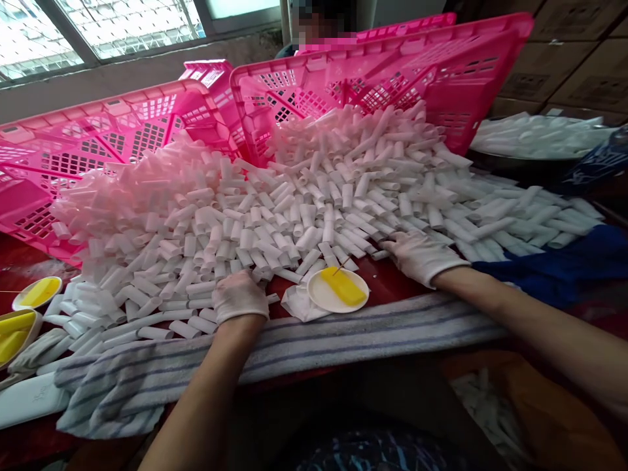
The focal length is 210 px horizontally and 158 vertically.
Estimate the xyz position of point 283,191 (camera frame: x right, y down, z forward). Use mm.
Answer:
(-69, -132, 458)

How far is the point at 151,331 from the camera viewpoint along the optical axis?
309mm

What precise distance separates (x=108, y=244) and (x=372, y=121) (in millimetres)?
720

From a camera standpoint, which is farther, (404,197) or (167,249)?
(404,197)

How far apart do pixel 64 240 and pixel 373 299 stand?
627mm

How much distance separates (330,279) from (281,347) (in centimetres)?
16.0

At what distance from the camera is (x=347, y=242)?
42.8cm

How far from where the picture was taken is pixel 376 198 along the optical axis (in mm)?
466

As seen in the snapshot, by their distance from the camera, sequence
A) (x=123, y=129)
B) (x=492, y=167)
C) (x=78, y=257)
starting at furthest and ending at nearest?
(x=492, y=167), (x=123, y=129), (x=78, y=257)

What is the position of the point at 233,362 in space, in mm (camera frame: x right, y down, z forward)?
(-98, 209, 237)

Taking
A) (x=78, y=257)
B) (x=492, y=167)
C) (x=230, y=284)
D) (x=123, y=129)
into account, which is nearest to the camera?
(x=230, y=284)

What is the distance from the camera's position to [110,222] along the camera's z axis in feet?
1.26

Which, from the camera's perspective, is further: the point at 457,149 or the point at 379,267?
the point at 457,149

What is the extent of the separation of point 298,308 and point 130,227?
42.5cm

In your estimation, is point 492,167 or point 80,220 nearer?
point 80,220

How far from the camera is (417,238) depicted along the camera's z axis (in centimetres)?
38.5

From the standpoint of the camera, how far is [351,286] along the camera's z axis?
1.171ft

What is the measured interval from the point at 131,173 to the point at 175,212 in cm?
16.8

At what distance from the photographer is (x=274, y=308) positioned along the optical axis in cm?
36.6

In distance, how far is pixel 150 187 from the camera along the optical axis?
0.41m

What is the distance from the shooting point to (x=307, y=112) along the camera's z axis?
0.56 metres

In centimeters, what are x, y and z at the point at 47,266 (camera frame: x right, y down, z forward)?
(-72.5, 11.4, 43.8)

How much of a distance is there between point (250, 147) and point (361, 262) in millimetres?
424
